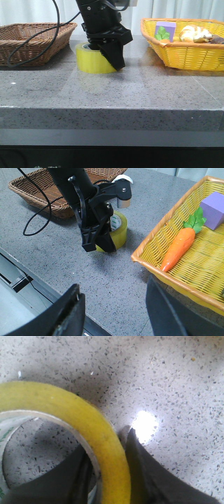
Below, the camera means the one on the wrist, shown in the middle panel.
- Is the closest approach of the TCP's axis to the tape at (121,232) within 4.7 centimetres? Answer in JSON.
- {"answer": true}
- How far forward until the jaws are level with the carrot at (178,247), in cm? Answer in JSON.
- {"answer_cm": 24.9}
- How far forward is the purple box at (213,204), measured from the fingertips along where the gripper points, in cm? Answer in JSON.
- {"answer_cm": 32.6}
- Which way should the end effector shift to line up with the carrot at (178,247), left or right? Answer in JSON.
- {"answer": "right"}
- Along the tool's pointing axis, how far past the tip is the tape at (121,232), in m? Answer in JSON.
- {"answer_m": 0.276}
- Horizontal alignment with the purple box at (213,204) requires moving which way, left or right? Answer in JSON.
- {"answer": "right"}
